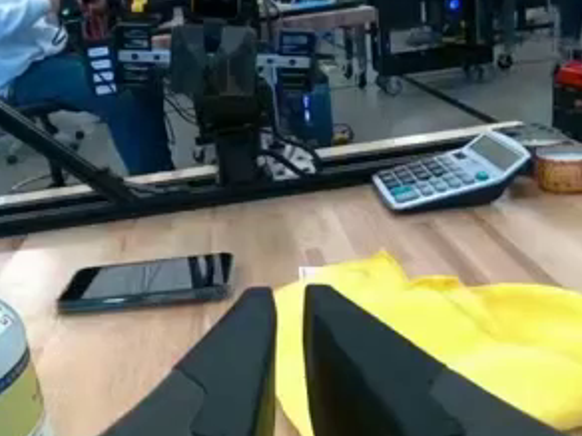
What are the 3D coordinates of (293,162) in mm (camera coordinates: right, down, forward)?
(2, -66, 770)

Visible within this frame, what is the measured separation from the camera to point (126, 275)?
58.2cm

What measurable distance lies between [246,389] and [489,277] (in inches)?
18.52

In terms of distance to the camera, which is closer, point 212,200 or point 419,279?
point 419,279

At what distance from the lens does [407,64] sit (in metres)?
4.269

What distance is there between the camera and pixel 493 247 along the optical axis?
1.834ft

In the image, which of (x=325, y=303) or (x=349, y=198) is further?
(x=349, y=198)

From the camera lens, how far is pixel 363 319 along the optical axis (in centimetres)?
9.2

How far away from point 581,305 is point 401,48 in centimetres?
404.3

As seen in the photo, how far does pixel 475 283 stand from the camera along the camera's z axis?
50.9cm

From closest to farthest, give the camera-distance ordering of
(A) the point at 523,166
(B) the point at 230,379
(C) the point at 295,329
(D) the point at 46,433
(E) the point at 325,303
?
1. (B) the point at 230,379
2. (E) the point at 325,303
3. (D) the point at 46,433
4. (C) the point at 295,329
5. (A) the point at 523,166

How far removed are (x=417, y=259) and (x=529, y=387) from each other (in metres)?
0.205

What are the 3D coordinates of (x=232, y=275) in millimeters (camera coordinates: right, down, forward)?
(-53, 51, 565)

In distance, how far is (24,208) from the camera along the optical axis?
0.768 m

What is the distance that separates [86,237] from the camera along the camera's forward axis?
0.695 metres

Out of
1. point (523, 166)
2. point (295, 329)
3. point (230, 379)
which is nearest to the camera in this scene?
point (230, 379)

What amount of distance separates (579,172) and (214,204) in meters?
0.382

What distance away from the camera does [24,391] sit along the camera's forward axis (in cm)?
24.6

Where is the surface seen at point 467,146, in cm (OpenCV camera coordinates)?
(19.8, -8.1, 75.2)

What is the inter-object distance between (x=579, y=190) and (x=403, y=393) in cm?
64.7

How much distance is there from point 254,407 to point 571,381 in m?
0.339

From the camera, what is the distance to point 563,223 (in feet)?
1.926

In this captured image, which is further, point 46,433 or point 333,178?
point 333,178
